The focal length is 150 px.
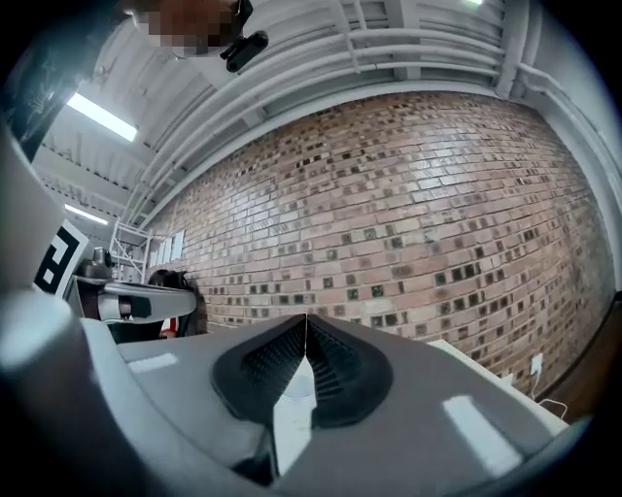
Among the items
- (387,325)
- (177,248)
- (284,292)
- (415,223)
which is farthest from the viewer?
(177,248)

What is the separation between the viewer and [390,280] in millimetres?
496

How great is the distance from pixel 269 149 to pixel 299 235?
750 millimetres

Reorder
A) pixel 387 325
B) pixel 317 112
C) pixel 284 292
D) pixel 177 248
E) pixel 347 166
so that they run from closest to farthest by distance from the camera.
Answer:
pixel 387 325
pixel 284 292
pixel 347 166
pixel 317 112
pixel 177 248

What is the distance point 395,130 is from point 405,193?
44.3 cm

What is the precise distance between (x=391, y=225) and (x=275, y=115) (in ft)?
4.81

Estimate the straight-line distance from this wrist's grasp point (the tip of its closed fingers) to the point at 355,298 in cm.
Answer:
48.1

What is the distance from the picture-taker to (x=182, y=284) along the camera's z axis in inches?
30.33

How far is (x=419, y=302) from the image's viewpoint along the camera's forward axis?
0.44 meters

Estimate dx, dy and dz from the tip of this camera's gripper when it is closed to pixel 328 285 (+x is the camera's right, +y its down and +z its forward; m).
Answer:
(0.079, 0.124, 0.465)

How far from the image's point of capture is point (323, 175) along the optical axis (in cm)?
72.4

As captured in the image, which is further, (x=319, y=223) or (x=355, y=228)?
(x=319, y=223)

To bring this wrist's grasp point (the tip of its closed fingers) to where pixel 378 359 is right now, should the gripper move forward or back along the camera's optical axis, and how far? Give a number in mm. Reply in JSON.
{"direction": "back", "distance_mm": 60}

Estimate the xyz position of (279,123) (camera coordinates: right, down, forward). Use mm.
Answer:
(-270, -1008, 1028)

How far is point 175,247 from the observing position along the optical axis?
1.10 m

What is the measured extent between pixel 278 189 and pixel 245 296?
61.5 cm

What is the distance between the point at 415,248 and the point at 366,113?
3.025ft

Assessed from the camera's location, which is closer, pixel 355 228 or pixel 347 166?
pixel 355 228

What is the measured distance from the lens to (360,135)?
715mm

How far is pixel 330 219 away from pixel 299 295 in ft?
1.18

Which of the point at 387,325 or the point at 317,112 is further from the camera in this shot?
the point at 317,112

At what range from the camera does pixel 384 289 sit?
1.624 feet

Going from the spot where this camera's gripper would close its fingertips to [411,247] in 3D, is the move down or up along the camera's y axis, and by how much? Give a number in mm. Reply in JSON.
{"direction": "up", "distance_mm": 34}

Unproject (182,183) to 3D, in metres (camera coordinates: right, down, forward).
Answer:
(-1.713, -0.774, 1.489)

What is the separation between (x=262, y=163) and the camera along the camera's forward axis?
92.9 cm

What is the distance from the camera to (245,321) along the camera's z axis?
65.4cm

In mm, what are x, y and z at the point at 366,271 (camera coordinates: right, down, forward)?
(214, 113, 536)
